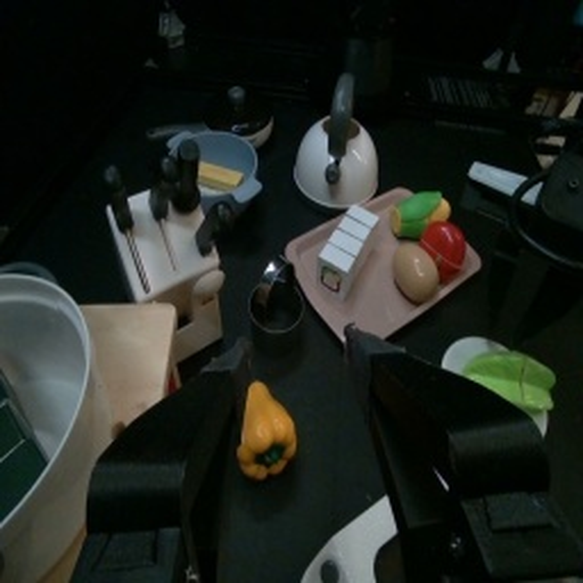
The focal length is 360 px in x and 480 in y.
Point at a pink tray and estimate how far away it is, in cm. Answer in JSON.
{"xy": [365, 297], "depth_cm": 41.7}
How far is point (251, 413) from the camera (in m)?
0.29
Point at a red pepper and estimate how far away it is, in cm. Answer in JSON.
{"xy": [445, 240], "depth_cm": 41.4}
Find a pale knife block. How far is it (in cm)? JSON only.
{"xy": [155, 237], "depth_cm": 27.8}
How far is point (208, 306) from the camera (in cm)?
31.8
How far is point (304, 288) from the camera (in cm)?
41.1
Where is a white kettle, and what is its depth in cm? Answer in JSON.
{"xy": [333, 160], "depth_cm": 46.5}
